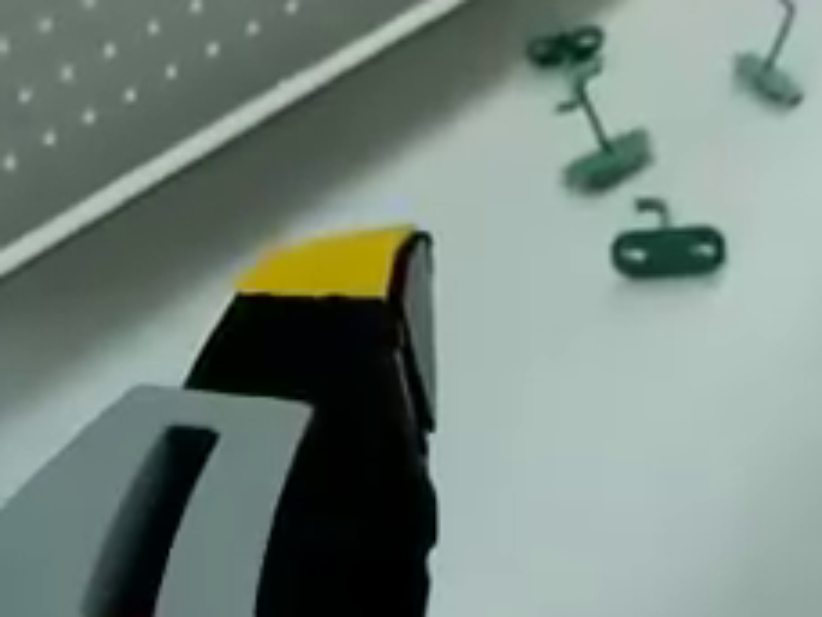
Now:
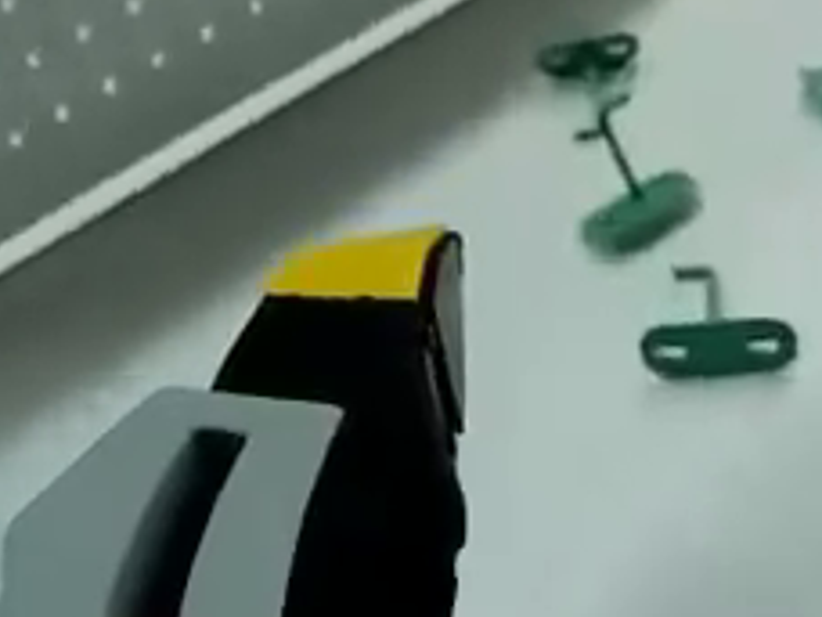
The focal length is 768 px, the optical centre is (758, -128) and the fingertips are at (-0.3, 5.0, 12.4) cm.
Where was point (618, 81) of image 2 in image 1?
[589, 64]
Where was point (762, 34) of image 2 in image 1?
[703, 28]
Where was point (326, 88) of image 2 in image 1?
[320, 90]
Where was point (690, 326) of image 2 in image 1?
[648, 233]
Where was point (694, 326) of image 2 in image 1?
[651, 233]
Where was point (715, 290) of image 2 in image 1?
[666, 217]
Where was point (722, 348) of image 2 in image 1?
[672, 251]
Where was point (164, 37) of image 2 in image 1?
[177, 54]
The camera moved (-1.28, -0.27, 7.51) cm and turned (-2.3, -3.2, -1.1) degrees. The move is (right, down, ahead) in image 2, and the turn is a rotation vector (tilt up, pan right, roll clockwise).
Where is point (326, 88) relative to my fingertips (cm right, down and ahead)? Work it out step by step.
Match in image 1: (320, 90)
Lens distortion: too large to triangulate
Depth by eye: about 30.2 cm
Right of the camera: about -19.8 cm
Down from the camera: about 9.9 cm
From the fingertips = (right, down, depth) - fingertips = (-19.8, 9.9, 30.2) - (-0.3, 5.0, 12.4) = (-19.5, 4.9, 17.8) cm
Between the fingers? no
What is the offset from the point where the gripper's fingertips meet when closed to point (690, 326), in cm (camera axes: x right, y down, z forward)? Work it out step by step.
Match in image 1: (648, 233)
Lens distortion: too large to triangulate
Depth by eye: about 18.9 cm
Right of the camera: about -1.9 cm
Down from the camera: about 12.8 cm
From the fingertips = (right, down, depth) - fingertips = (-1.9, 12.8, 18.9) - (-0.3, 5.0, 12.4) = (-1.6, 7.8, 6.5) cm
Between the fingers? no
